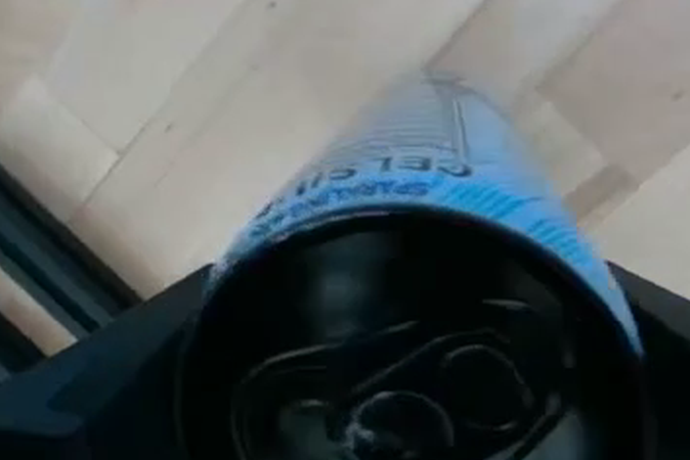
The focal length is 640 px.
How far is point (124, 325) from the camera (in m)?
0.080
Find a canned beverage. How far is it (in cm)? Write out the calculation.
Pixel: (411, 380)
Endpoints: (206, 301), (624, 301)
Apparent size = 624 - 206 = 418 px
Physical size ≈ 4.7 cm
Distance from the camera = focal length · physical size / apparent size = 640 · 4.7 / 418 = 7.2 cm
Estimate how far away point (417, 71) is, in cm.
21.1
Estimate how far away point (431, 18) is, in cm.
20.6
